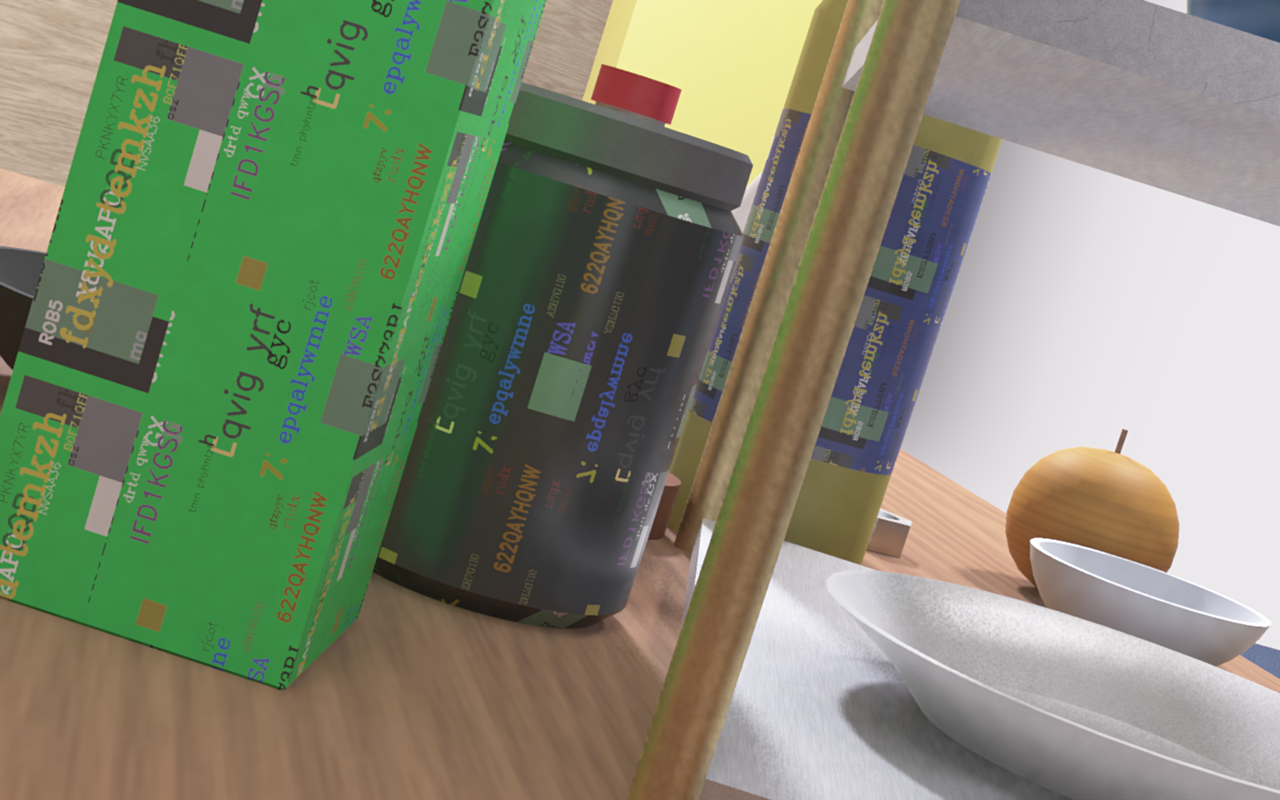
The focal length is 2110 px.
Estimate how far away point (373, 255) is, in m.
0.400
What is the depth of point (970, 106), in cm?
58.7
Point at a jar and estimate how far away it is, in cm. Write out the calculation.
Location: (566, 365)
Edge pixels: (493, 616), (644, 120)
Span in the image = sqrt((644 - 493)^2 + (616 - 120)^2) = 518 px
True span ≈ 12.7 cm
Depth = focal length * true span / span in the image = 2110 * 12.7 / 518 = 51.7 cm
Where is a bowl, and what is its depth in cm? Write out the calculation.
Location: (1140, 608)
Edge pixels: (1032, 564), (1255, 642)
Span in the image = sqrt((1255 - 1032)^2 + (642 - 564)^2) = 236 px
True span ≈ 8.1 cm
Depth = focal length * true span / span in the image = 2110 * 8.1 / 236 = 72.4 cm
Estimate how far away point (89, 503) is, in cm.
40.8
